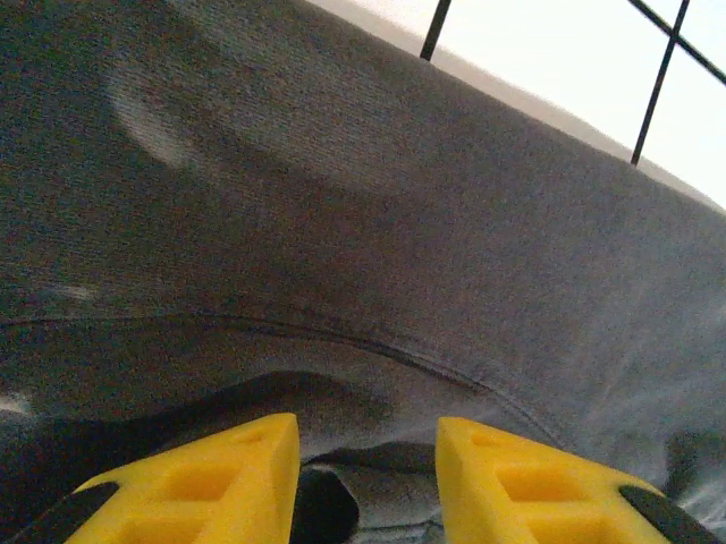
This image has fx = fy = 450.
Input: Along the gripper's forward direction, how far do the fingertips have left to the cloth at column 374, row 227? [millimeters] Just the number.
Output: 39
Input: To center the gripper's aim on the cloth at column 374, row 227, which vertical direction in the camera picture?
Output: up
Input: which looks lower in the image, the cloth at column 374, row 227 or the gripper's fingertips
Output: the gripper's fingertips
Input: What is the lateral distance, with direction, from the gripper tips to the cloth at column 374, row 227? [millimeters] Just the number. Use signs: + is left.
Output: -2
